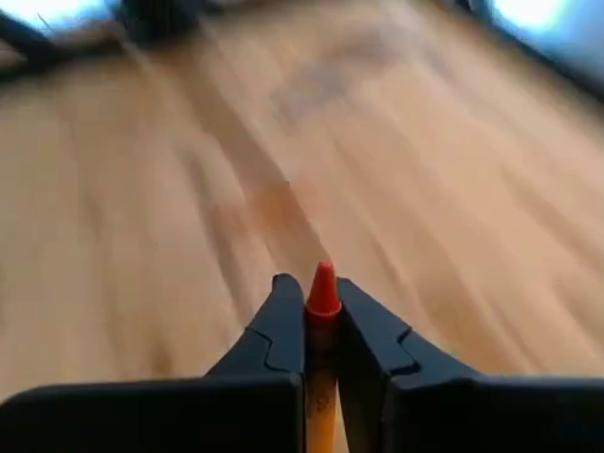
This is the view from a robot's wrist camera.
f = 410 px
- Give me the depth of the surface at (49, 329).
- The surface at (49, 329) sits about 0.321 m away.
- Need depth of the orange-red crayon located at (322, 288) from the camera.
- It's roughly 0.090 m from the lens.
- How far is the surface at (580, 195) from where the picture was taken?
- About 0.366 m.
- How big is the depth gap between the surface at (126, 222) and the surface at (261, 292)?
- That's about 0.053 m.
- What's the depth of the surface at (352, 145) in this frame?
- Somewhere near 0.425 m.
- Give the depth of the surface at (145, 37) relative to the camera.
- The camera is 0.559 m from the surface at (145, 37).
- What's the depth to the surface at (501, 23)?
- It's roughly 0.539 m from the lens.
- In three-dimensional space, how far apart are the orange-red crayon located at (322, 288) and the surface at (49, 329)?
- Looks like 0.319 m.
